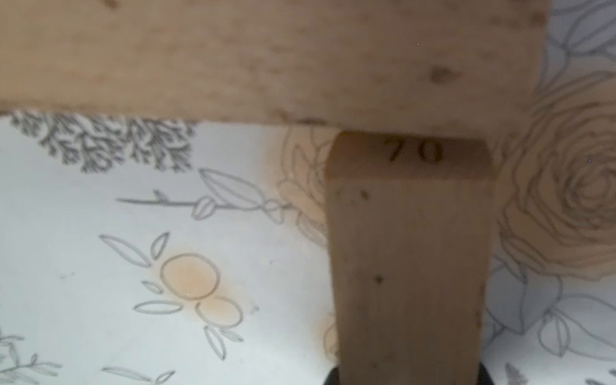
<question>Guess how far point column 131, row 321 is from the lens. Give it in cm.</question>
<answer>~11.0 cm.</answer>
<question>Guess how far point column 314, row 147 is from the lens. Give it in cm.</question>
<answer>~7.5 cm.</answer>
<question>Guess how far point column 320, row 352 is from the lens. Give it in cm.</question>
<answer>~10.2 cm.</answer>
